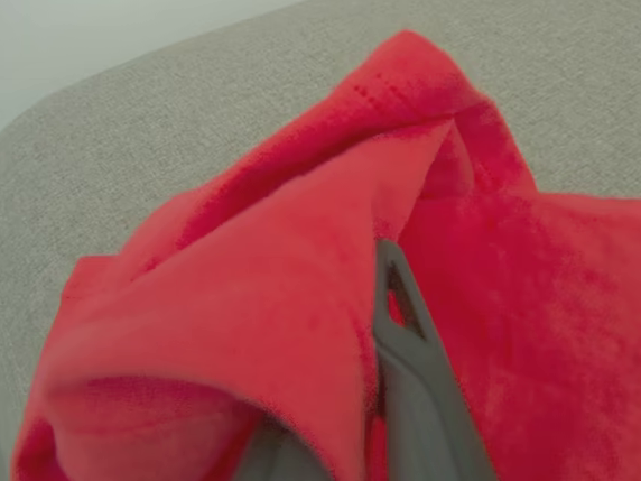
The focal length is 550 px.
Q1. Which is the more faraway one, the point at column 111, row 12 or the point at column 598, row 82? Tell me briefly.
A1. the point at column 111, row 12

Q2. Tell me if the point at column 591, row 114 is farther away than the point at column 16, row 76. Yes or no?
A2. No

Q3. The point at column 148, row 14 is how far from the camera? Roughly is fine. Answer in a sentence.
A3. Its depth is about 401 mm.

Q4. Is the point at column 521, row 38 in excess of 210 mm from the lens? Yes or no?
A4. Yes

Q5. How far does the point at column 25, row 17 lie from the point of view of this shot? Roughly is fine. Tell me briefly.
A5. Maybe 367 mm.

